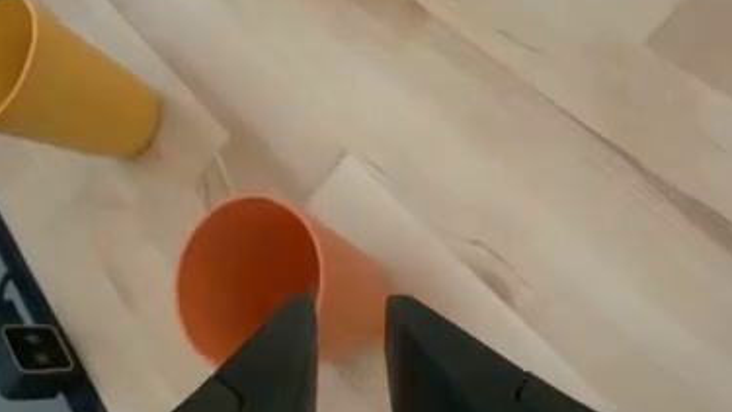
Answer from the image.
> Checking: how far is the surface at x=551, y=67 from my camera right now?
around 0.345 meters
> Along the viewing direction, how far away is the surface at x=514, y=307?
around 0.326 meters
> which one is more distant the surface at x=619, y=100 or the surface at x=278, y=149
the surface at x=278, y=149
